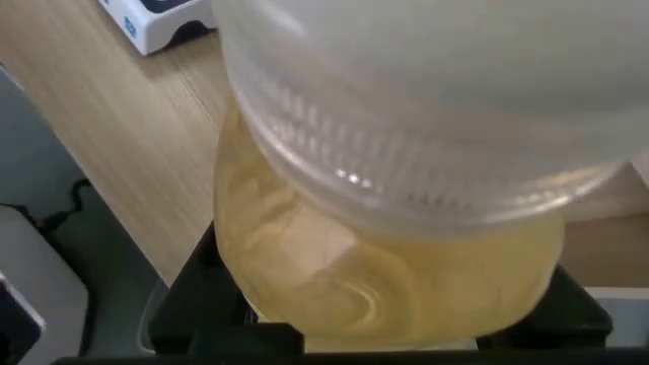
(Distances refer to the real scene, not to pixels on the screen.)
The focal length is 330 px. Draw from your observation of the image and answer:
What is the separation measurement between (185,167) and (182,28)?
6.11 inches

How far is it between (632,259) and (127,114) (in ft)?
1.800

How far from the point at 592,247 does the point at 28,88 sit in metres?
0.624

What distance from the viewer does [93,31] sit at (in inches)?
13.74

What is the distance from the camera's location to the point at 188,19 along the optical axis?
359 mm

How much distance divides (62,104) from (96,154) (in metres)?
0.059

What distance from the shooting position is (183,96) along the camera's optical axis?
0.372m

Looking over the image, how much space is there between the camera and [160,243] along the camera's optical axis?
12.44 inches

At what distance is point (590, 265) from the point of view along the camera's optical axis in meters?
0.376

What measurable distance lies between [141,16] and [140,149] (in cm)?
12.8

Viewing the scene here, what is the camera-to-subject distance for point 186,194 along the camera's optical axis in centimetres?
34.2

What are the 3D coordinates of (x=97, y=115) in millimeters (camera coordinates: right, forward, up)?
(-225, 327, 65)

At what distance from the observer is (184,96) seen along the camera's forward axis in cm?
37.3

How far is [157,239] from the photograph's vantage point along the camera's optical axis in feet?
1.036

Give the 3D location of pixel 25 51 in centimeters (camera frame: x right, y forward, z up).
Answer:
(-28.6, 31.6, 12.4)

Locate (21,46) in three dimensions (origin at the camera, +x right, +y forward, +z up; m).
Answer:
(-0.290, 0.315, 0.129)

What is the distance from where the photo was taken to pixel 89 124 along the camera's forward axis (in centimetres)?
32.1
